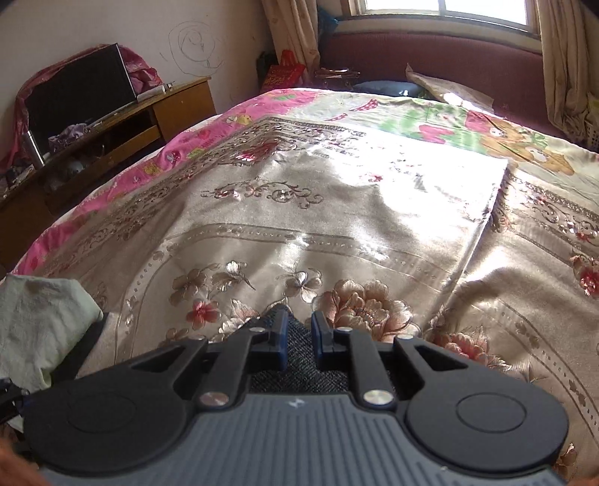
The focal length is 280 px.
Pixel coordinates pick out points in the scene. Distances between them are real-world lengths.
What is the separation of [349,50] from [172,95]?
1282mm

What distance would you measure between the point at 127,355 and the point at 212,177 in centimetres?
36.4

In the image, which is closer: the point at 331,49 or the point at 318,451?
the point at 318,451

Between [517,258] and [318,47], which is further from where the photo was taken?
[318,47]

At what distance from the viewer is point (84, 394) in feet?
0.149

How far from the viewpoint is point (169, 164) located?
72.9 centimetres

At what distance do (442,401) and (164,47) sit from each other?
82.25 inches

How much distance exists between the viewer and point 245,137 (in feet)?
2.305

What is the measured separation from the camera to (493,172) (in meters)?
0.403

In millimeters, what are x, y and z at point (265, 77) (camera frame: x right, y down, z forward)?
(-256, -1446, 1990)

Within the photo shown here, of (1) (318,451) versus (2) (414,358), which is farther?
(2) (414,358)

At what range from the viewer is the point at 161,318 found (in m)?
0.295

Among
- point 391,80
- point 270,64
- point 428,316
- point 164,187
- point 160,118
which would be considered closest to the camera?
point 428,316

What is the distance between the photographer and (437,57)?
1.271 m

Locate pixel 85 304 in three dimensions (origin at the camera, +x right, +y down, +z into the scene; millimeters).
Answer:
(-260, 67, 267)

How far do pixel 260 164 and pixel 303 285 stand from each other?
11.80 inches

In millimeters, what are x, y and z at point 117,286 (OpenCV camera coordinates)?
(-263, 53, 347)

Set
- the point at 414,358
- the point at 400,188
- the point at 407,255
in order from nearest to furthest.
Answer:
the point at 414,358, the point at 407,255, the point at 400,188

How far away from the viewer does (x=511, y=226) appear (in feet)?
1.028

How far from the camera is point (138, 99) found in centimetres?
120.8

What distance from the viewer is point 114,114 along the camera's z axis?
1110mm

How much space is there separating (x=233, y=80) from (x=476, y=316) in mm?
2282

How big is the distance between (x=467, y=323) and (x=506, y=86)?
175.1cm
